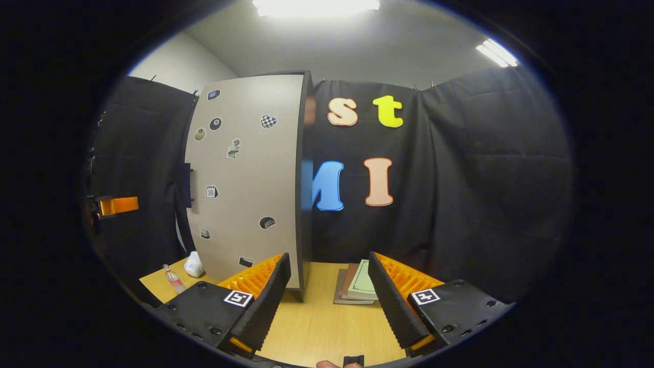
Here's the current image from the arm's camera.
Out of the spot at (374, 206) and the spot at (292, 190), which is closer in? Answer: spot at (292, 190)
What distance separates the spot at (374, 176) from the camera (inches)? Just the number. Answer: 34.7
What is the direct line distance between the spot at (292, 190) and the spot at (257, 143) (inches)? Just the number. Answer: 7.0
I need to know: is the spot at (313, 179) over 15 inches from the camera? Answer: yep
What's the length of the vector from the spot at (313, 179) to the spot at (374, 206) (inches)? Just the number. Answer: 15.0
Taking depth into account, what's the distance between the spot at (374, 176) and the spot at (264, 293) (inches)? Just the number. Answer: 34.4
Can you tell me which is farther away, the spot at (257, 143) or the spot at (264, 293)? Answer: spot at (257, 143)
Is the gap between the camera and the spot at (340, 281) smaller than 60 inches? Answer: yep
